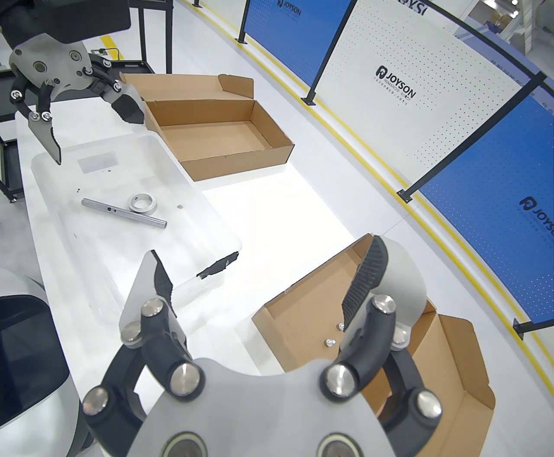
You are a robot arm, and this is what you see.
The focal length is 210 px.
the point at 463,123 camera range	138 centimeters
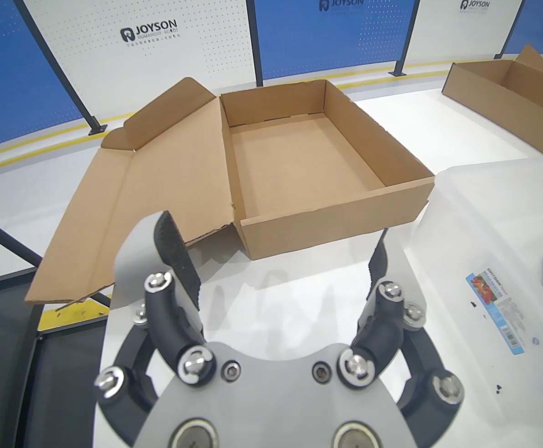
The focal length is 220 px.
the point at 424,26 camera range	184 centimeters
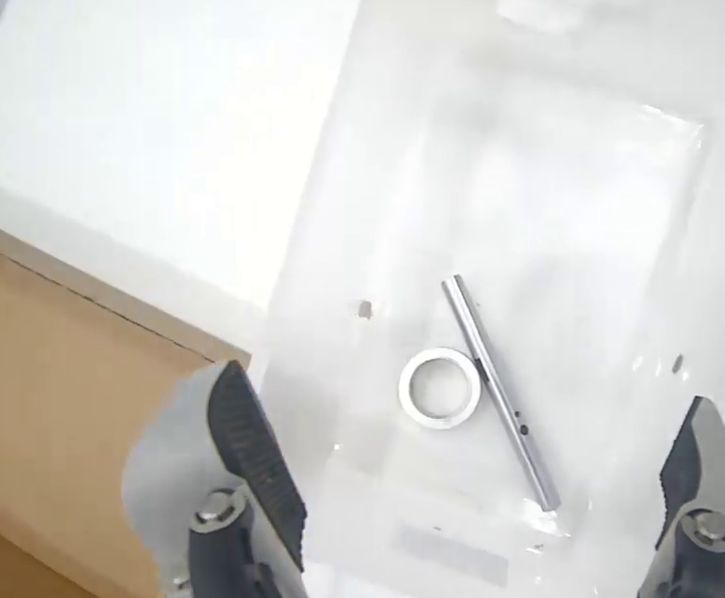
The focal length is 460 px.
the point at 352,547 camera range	28 centimeters
